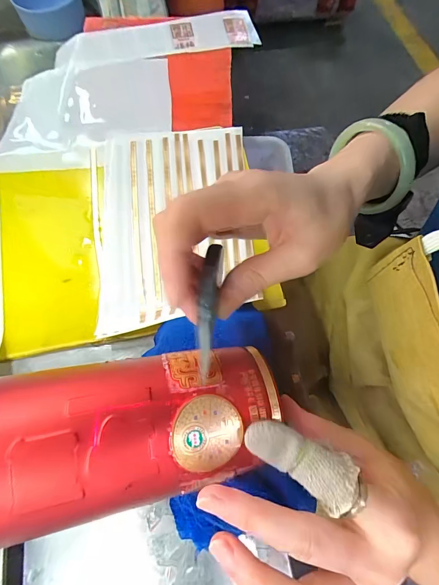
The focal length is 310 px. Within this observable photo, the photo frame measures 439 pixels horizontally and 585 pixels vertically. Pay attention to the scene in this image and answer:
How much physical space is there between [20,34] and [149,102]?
33.4 cm

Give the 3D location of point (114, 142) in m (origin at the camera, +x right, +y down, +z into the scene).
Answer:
(-0.125, -0.179, 0.369)

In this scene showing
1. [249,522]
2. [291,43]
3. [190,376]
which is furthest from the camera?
[291,43]

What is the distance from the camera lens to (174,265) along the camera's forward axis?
14.0 cm

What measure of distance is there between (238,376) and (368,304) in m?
0.209

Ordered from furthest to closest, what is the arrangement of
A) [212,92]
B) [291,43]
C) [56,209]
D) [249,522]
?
1. [291,43]
2. [212,92]
3. [56,209]
4. [249,522]

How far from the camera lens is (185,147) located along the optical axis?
0.369 meters

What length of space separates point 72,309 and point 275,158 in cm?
93.2

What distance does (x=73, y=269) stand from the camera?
0.323m

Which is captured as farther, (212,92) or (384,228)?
(212,92)

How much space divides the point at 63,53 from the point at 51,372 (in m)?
0.498

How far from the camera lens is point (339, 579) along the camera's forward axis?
5.97 inches

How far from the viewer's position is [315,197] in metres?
0.171

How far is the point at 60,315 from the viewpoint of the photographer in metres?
0.306

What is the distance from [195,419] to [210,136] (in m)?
0.333

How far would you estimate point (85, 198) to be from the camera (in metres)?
0.351

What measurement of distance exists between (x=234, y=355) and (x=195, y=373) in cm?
3.6

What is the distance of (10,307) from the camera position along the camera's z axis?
12.22 inches

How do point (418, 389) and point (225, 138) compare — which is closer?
point (418, 389)

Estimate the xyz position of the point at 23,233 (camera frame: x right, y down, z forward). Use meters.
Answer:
(-0.214, -0.065, 0.340)

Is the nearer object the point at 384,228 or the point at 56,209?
the point at 384,228

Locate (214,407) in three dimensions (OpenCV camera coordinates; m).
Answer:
(-0.003, 0.062, 0.169)

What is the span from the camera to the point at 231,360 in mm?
199
